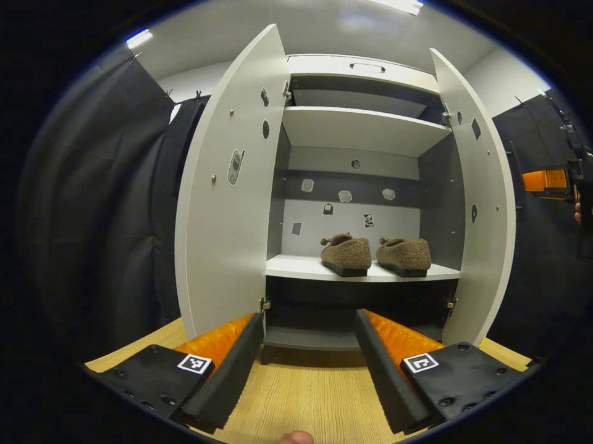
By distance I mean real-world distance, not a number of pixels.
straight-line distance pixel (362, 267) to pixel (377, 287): 37.1 cm.
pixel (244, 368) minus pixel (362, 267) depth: -26.6 cm.
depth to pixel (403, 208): 65.0 cm.
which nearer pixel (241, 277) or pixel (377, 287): Pixel (241, 277).
